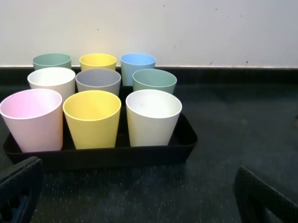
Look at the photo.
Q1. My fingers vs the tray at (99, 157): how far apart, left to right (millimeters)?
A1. Probably 47mm left.

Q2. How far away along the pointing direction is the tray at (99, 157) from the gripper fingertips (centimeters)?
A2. Close to 13.6cm.

